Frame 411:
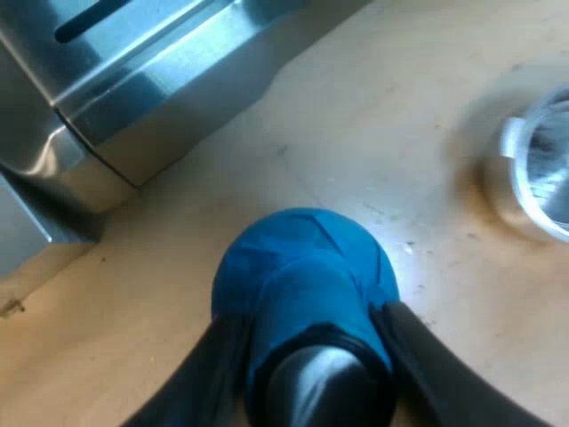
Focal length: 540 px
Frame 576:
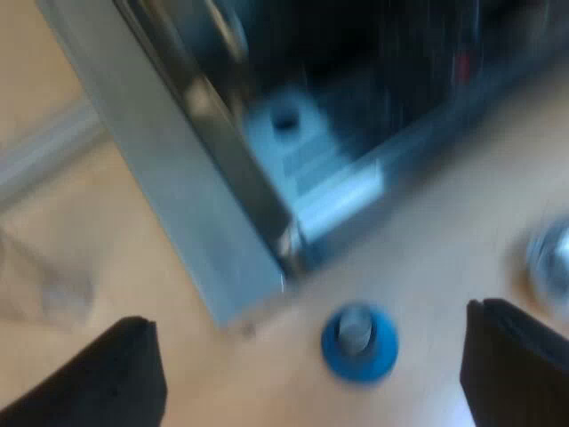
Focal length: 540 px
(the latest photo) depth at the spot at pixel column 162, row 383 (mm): 123
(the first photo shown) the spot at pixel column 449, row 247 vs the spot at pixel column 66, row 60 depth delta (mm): 71
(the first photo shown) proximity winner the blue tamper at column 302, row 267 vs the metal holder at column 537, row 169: blue tamper
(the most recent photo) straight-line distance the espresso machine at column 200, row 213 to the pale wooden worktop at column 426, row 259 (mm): 159
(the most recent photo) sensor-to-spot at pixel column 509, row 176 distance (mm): 386
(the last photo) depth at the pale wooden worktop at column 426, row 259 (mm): 377
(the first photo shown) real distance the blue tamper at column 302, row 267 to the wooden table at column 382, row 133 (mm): 111
